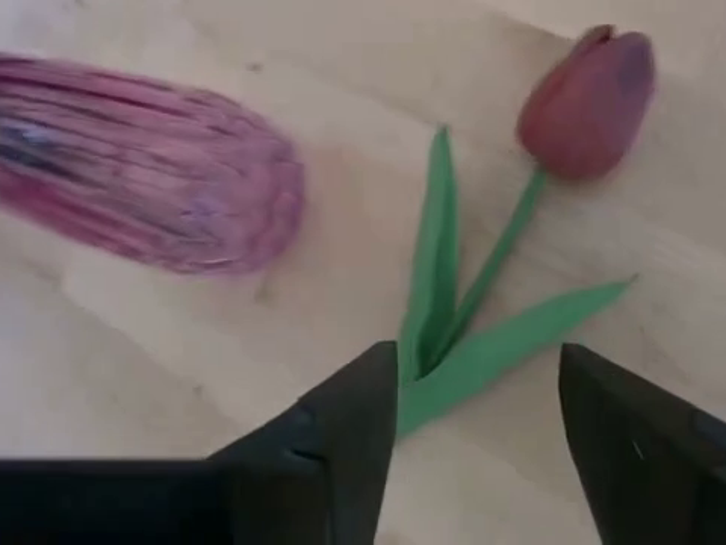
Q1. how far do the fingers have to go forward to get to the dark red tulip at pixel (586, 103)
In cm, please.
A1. about 4.6 cm

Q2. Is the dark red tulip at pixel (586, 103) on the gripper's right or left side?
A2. right

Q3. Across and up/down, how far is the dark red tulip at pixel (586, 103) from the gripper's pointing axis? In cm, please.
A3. 3.1 cm right, 5.3 cm up

